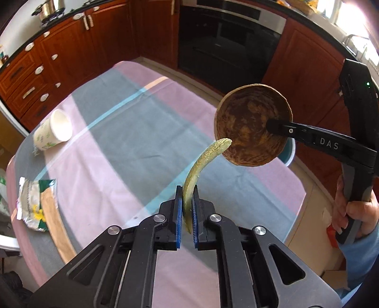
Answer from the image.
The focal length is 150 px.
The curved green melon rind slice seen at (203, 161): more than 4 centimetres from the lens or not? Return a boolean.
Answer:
true
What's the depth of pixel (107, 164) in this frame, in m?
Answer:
0.217 metres
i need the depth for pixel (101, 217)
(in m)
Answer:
0.178 metres
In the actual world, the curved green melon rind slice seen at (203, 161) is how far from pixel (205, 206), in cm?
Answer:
3.1 centimetres
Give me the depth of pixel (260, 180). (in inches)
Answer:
8.5 inches
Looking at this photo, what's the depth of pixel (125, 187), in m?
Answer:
0.203 metres
